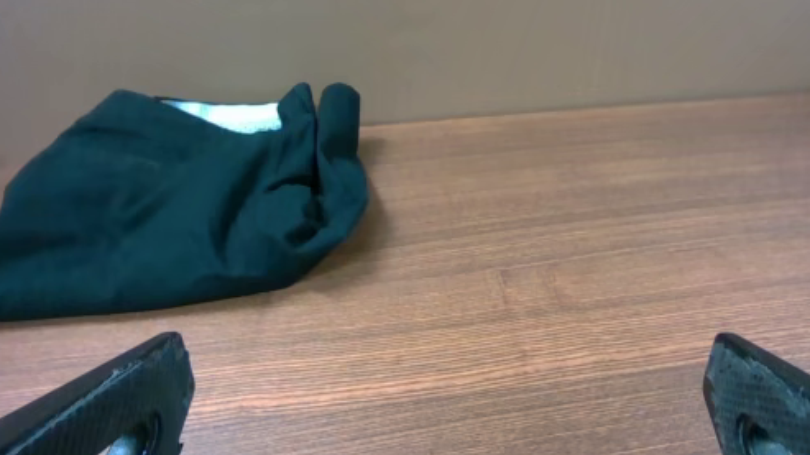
<question>Does the black fabric at 168,211 lie closer than 9 in to the tips of the claw?
(A) Yes (B) No</question>
<answer>(B)</answer>
